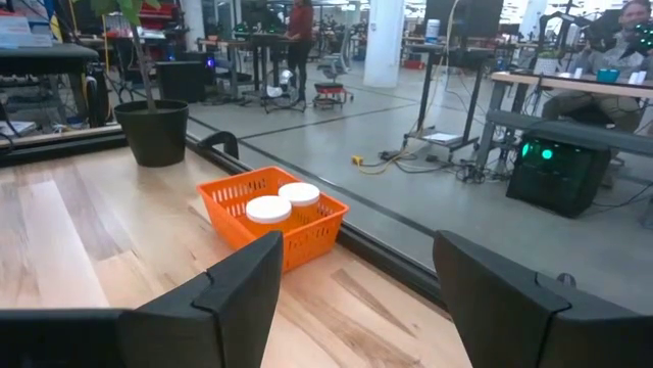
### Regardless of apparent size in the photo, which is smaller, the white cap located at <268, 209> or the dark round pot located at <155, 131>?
white cap

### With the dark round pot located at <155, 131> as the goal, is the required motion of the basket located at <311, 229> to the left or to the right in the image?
left

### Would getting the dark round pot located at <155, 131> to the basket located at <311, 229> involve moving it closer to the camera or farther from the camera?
closer

